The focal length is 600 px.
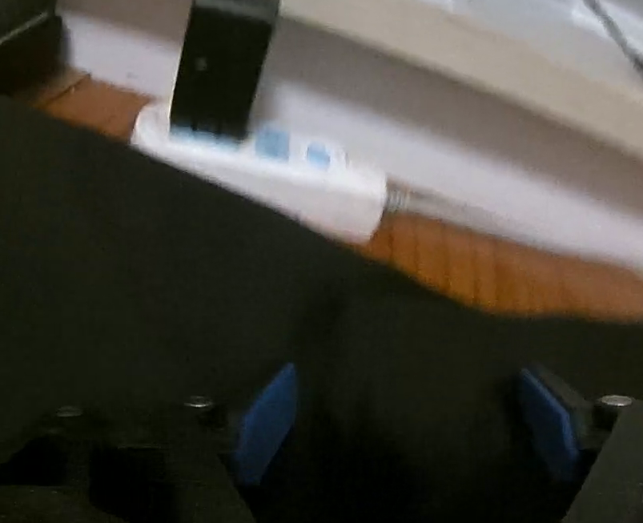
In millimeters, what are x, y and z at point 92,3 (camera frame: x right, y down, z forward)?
(-143, -151, 319)

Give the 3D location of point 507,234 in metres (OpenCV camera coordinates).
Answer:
(0.110, -0.016, 0.344)

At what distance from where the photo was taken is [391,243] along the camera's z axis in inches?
12.02

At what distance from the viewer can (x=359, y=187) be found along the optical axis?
0.934 feet

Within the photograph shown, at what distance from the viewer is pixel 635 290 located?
344 mm

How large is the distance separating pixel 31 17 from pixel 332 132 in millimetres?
188

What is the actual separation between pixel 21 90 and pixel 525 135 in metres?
0.295

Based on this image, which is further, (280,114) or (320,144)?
(280,114)

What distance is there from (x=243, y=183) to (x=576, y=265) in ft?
0.687

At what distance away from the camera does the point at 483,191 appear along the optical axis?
355 millimetres

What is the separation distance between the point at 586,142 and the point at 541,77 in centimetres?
7.8

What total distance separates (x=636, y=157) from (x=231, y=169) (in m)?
0.241

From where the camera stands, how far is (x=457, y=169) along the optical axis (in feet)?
1.150

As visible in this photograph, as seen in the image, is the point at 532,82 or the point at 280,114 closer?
the point at 532,82

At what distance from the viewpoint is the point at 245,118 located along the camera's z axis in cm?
26.9

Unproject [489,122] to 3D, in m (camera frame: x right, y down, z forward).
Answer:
(0.097, -0.081, 0.332)

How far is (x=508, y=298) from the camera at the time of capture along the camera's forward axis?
30.1 centimetres

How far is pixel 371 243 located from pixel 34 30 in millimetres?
218

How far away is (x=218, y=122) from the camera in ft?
0.885

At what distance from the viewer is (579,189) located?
1.130 feet
